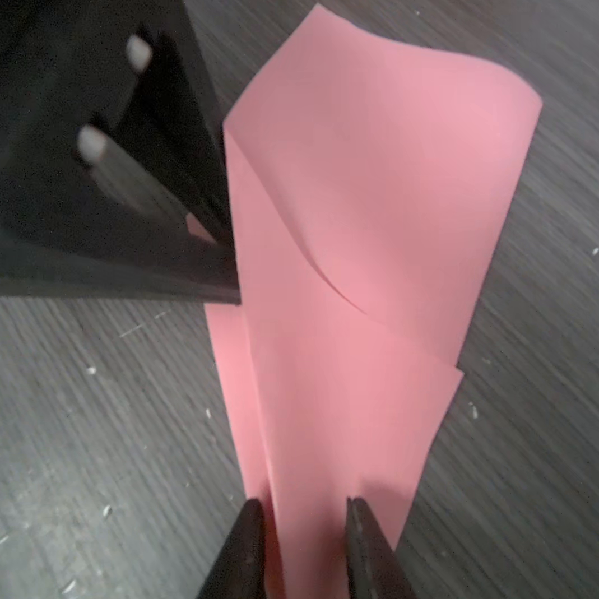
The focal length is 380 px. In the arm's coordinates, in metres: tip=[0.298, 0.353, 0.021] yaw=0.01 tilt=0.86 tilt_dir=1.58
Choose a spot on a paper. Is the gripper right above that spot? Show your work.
Paper: pixel (378, 134)
Where the gripper would land: (305, 515)
Error right in the image ≈ 0.027 m
Error up in the image ≈ 0.117 m
Image right, in the arm's axes = (cos(yaw), sin(yaw)) = (cos(0.01), sin(0.01)) = (1.000, 0.010)
Image up, in the arm's axes = (-sin(yaw), cos(yaw)) = (-0.010, 1.000)
Move = error right · image right + error up · image up = 0.027 · (1.000, 0.010) + 0.117 · (-0.010, 1.000) = (0.026, 0.117) m
New position = tip + move = (0.298, 0.353) + (0.026, 0.117) = (0.324, 0.470) m
Distance to move = √(0.026² + 0.117²) = 0.120 m
Lined up (within 0.02 m)? 0.120 ≥ 0.02, so no
